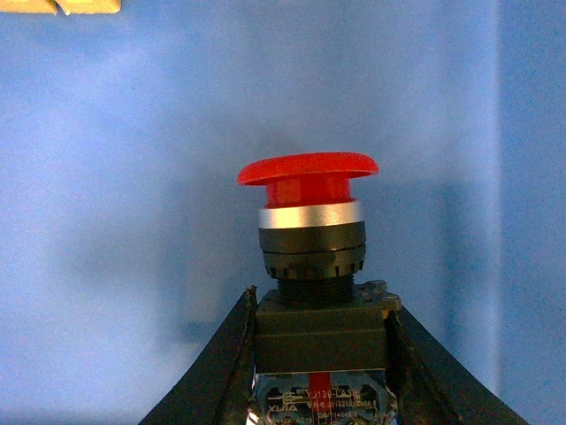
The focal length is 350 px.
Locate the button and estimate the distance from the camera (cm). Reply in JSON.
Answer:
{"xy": [312, 257], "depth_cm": 8.4}

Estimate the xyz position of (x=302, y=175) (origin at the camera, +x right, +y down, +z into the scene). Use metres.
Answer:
(0.005, -0.010, 0.086)

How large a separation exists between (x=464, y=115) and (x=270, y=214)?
8.7 cm

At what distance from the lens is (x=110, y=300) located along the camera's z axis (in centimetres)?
12.6

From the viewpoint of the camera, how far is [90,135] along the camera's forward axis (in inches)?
5.00

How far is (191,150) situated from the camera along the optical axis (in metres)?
0.13

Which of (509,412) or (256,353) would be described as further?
(256,353)

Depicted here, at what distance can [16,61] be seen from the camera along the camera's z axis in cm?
12.7

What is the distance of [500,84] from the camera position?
12.3 centimetres

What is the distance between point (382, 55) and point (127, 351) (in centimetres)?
14.2

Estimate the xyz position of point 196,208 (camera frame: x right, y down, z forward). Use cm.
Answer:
(-3.1, -0.3, 12.7)

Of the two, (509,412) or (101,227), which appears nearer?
(509,412)

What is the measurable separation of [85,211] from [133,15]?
0.07 meters

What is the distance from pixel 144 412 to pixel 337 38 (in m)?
0.15

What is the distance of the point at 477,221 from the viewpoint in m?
0.12

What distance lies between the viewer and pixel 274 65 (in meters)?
0.13

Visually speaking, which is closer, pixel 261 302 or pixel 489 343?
pixel 261 302

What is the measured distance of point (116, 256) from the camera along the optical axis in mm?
127
